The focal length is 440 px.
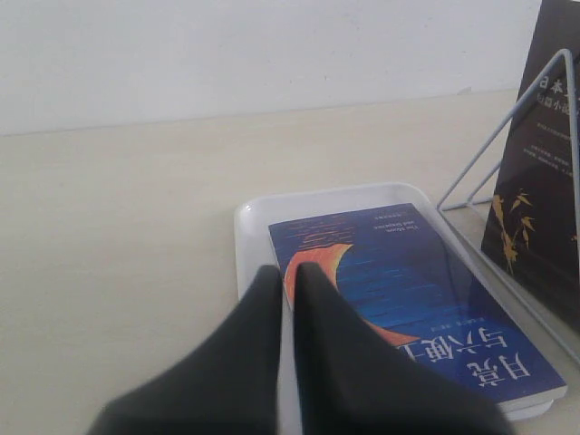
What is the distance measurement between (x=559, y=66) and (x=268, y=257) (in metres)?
0.265

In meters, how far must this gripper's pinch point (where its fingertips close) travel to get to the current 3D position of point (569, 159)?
0.263

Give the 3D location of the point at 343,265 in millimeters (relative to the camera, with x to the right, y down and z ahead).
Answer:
(48, 58, 385)

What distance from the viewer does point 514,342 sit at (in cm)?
31.4

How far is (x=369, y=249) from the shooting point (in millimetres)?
401

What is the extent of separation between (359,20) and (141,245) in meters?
0.430

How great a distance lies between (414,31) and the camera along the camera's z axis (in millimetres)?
655

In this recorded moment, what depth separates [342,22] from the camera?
628mm

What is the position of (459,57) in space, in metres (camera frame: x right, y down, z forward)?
(0.263, -0.216, 0.694)

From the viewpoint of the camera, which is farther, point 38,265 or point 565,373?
point 38,265

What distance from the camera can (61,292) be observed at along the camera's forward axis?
1.270 feet

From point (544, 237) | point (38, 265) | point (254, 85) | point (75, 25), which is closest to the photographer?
point (544, 237)

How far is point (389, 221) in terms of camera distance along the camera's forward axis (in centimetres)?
43.4

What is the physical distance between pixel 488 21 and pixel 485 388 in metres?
0.571

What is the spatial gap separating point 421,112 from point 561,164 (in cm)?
38.5

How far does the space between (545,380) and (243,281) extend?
227 millimetres

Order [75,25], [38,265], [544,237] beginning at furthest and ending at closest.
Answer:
[75,25], [38,265], [544,237]

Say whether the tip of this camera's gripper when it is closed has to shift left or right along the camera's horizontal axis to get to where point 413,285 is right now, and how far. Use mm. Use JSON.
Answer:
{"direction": "right", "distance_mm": 100}

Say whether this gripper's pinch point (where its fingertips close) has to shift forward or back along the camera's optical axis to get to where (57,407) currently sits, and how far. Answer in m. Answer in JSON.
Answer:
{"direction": "forward", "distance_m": 0.180}

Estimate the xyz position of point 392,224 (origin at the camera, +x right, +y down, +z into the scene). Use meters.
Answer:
(0.100, 0.026, 0.429)

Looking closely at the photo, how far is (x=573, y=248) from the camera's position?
1.021 ft

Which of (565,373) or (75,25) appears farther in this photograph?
(75,25)

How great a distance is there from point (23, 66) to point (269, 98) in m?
0.334

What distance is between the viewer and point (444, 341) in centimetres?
31.4

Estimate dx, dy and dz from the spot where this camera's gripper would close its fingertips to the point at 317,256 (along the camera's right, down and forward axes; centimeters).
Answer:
(2.4, 2.0, 27.1)

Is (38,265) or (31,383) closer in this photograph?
(31,383)

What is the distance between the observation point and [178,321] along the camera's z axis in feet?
1.174
